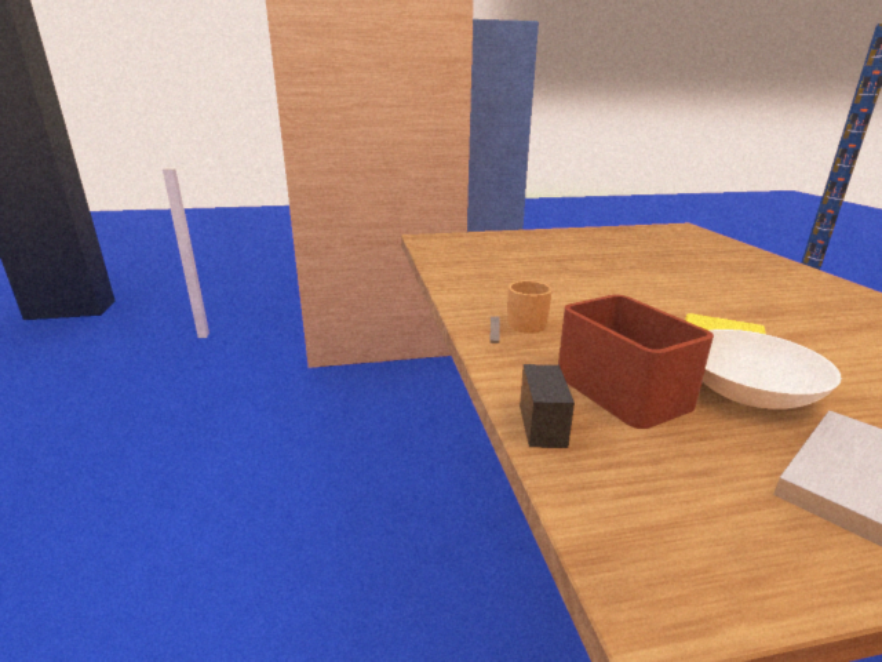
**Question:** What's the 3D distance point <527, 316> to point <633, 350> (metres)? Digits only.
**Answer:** 0.222

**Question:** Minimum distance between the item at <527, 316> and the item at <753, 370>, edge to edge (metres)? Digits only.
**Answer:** 0.180

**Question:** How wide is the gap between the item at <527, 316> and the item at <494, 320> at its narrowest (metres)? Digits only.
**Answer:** 0.012

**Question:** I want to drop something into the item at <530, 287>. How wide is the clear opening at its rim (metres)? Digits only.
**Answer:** 0.053

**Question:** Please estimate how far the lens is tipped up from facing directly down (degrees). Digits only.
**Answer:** 65

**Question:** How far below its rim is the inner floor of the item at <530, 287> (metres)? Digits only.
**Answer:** 0.051

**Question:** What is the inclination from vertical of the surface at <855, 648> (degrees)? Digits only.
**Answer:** 0

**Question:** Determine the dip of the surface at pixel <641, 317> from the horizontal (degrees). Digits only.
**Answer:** 90

